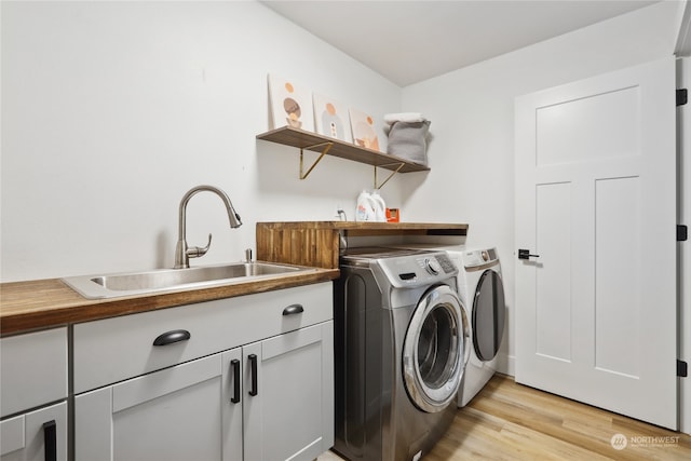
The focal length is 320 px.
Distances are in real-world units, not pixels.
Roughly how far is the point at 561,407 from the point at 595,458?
486 millimetres

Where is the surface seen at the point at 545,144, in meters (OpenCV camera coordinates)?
(1.39, -0.60, 2.22)

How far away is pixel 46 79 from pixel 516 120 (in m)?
2.65

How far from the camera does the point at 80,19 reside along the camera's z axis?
1.30 meters

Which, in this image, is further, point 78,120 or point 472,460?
point 472,460

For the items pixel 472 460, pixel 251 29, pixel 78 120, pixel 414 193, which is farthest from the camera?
pixel 414 193

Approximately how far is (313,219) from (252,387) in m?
1.26

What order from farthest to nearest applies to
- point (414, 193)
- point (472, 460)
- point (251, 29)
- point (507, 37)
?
1. point (414, 193)
2. point (507, 37)
3. point (251, 29)
4. point (472, 460)

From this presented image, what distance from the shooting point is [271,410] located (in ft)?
4.07

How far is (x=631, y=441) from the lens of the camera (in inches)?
66.8

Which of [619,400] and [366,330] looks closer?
[366,330]

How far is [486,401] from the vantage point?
209 cm

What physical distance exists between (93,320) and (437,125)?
2775mm

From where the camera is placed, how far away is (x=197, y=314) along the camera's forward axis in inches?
41.1

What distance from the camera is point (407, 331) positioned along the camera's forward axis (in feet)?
4.67

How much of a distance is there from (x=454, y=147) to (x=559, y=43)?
98 centimetres

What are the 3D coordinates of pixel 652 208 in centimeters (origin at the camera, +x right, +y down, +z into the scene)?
(176, -12, 184)

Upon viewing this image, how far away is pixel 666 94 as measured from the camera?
5.90 ft

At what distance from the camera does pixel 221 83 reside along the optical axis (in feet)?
5.72

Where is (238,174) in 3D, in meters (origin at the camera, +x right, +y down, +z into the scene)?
(-0.61, -0.32, 1.82)

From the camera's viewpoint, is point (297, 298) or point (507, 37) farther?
point (507, 37)

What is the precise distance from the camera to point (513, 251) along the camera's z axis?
244 centimetres

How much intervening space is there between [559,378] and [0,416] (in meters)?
2.69
